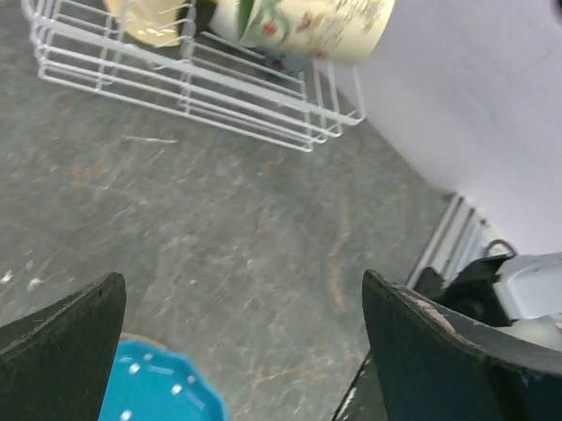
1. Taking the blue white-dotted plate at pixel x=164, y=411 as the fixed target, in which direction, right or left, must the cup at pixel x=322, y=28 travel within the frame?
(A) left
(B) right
(A) left
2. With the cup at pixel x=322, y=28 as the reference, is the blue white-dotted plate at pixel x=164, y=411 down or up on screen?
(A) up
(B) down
(B) down
